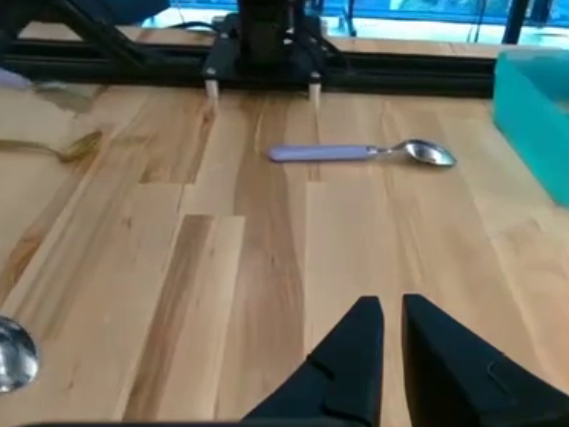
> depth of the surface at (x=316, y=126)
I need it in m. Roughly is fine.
The distance from the camera to the surface at (x=316, y=126) is 0.49 meters.
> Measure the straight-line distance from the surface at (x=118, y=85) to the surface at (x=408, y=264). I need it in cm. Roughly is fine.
From the surface at (x=118, y=85) to the surface at (x=408, y=264) it is 38 centimeters.
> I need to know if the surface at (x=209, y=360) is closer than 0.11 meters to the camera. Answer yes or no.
No
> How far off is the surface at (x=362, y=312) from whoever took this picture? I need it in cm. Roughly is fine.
The distance between the lens and the surface at (x=362, y=312) is 9 centimeters.
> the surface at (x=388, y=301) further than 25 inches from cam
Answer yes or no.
No
